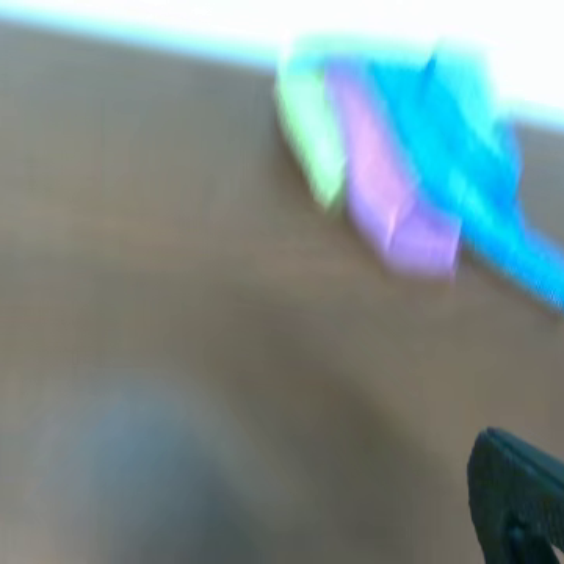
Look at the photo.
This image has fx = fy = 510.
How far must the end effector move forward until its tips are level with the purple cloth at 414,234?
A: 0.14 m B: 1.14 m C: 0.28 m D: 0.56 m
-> C
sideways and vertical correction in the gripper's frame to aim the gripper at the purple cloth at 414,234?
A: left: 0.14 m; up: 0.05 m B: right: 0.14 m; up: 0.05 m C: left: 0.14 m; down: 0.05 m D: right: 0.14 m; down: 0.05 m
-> D
